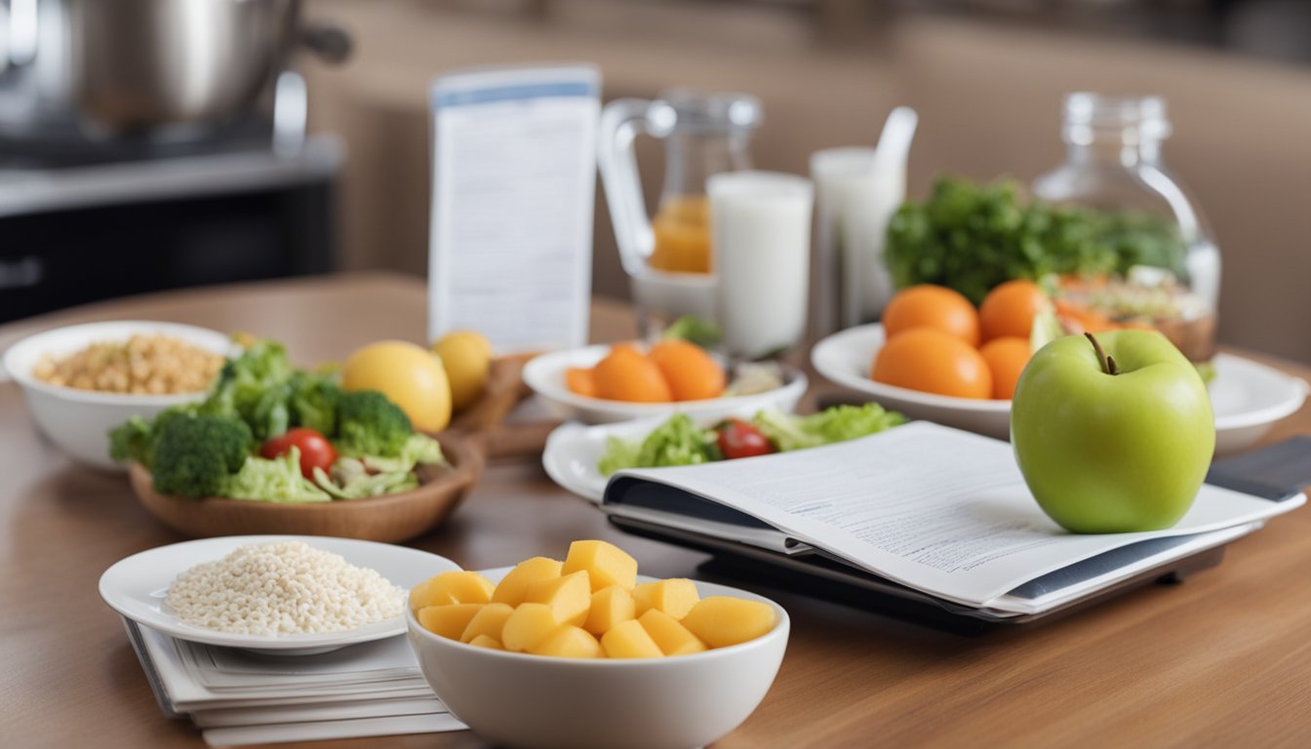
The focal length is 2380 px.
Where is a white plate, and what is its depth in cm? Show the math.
Location: (168, 562)
Opposite edges: (99, 593), (459, 567)
Span in pixels = √((459 - 99)² + (593 - 567)²) = 361 px
Real span ≈ 16.0 cm
Depth = focal length × real span / span in pixels = 2380 × 16.0 / 361 = 105.5 cm
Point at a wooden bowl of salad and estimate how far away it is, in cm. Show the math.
Location: (303, 456)
Opposite edges: (110, 449), (484, 456)
Span in pixels = √((484 - 110)² + (456 - 449)²) = 374 px
Real span ≈ 18.8 cm
Depth = focal length × real span / span in pixels = 2380 × 18.8 / 374 = 119.6 cm
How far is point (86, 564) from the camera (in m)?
1.168
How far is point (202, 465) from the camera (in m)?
1.158
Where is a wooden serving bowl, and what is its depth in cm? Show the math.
Location: (328, 514)
Opposite edges: (152, 514), (477, 480)
Span in pixels = √((477 - 152)² + (514 - 480)²) = 327 px
Real span ≈ 16.0 cm
Depth = focal length × real span / span in pixels = 2380 × 16.0 / 327 = 116.5 cm
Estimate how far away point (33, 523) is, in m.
1.230
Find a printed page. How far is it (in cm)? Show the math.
Location: (929, 510)
Opposite edges: (624, 474), (1295, 505)
Span in pixels = √((1295 - 624)² + (505 - 474)²) = 672 px
Real span ≈ 31.0 cm
Depth = focal length × real span / span in pixels = 2380 × 31.0 / 672 = 109.8 cm
